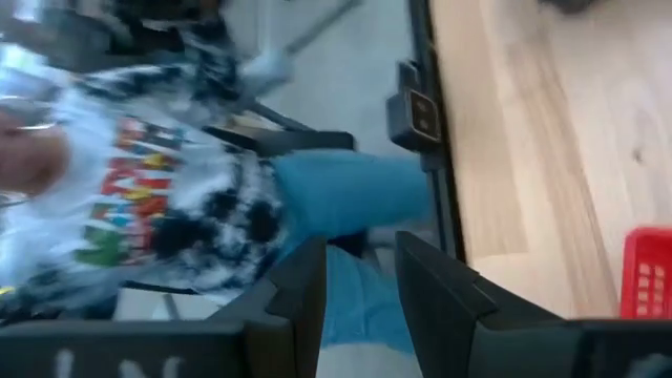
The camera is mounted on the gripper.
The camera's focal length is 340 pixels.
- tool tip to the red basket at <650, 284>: 0.170 metres
